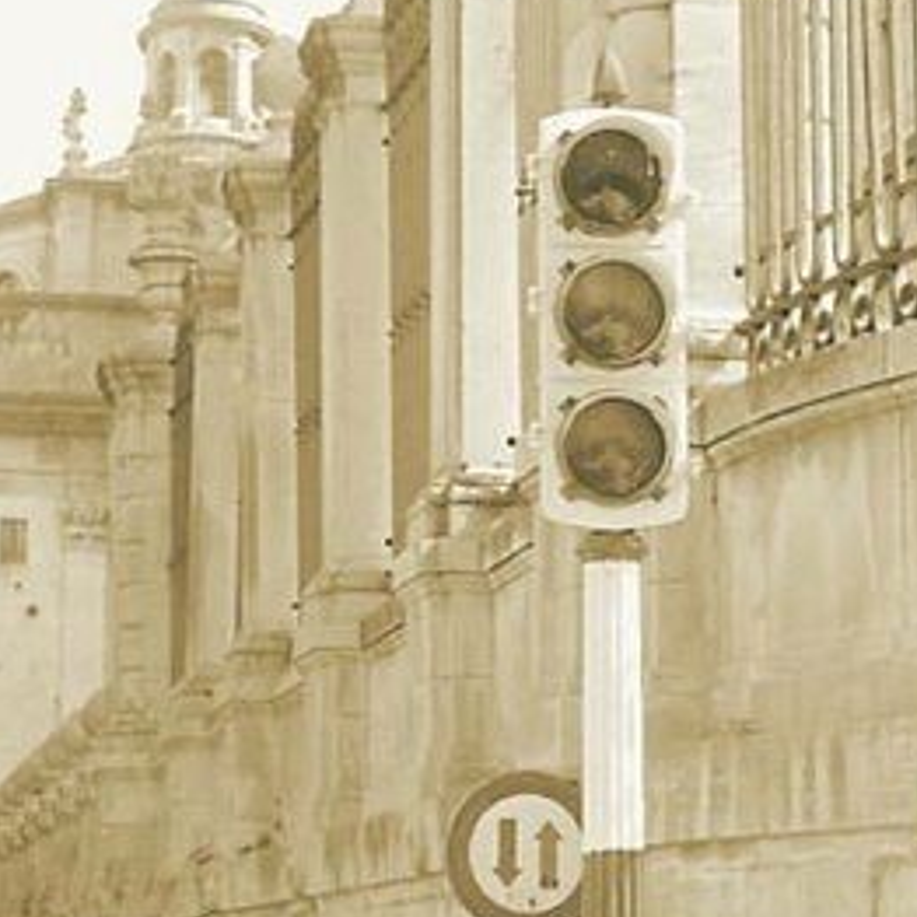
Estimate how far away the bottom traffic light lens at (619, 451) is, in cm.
612.1
